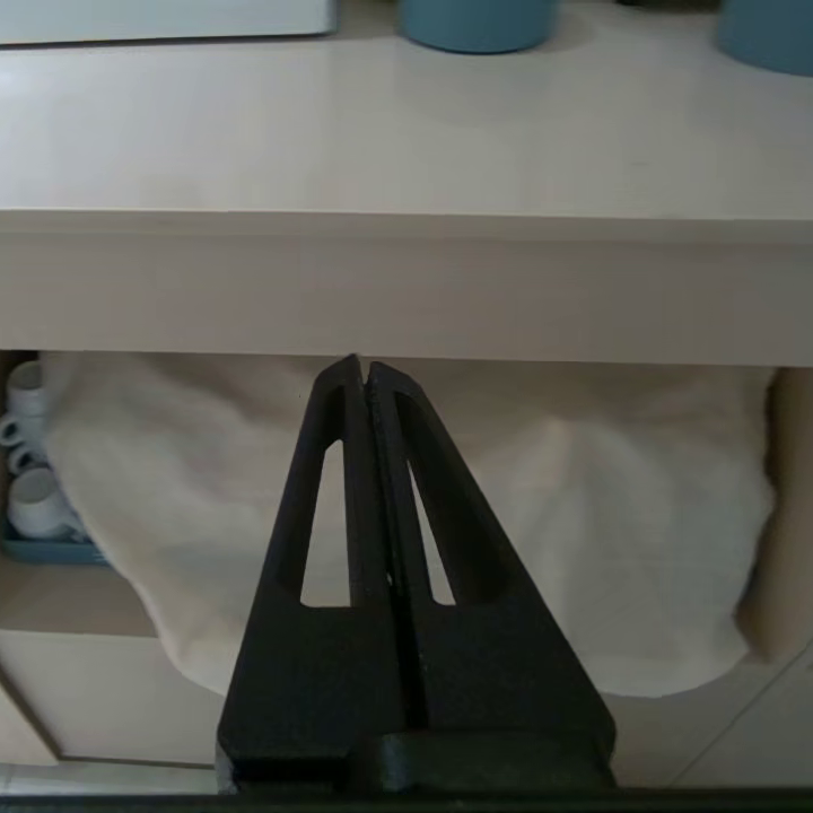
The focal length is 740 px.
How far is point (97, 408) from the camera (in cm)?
73.2
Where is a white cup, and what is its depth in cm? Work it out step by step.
Location: (42, 515)
Endpoints: (19, 476), (54, 537)
Apparent span = sqrt((54 - 19)**2 + (537 - 476)**2) = 70 px
Physical span ~ 7.5 cm
Depth = focal length * physical span / apparent span = 740 * 7.5 / 70 = 79.3 cm
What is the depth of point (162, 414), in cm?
72.5
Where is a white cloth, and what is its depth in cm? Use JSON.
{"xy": [613, 449], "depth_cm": 65.6}
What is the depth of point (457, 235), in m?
0.386
